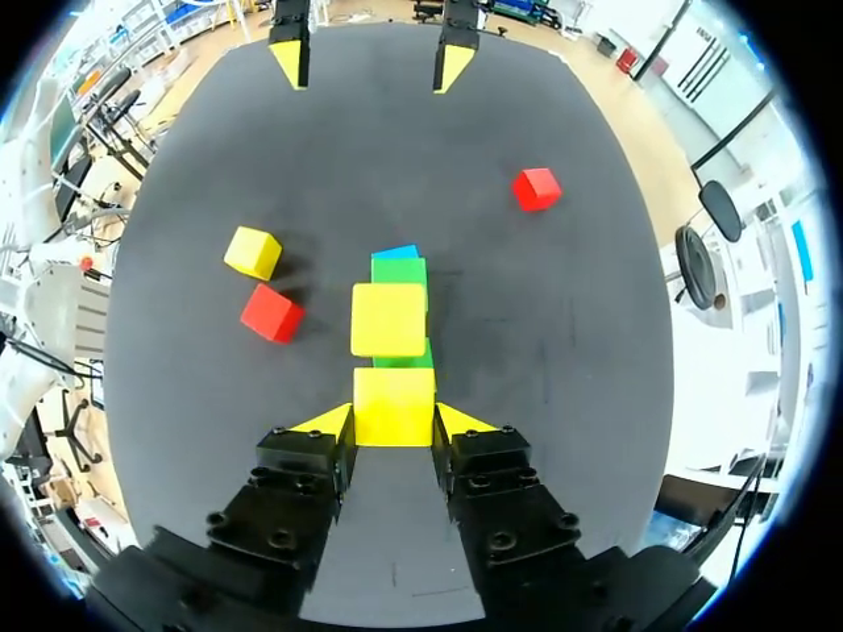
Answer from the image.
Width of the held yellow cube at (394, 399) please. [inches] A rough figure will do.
approximately 1 inch
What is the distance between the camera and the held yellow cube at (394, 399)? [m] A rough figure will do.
approximately 0.09 meters
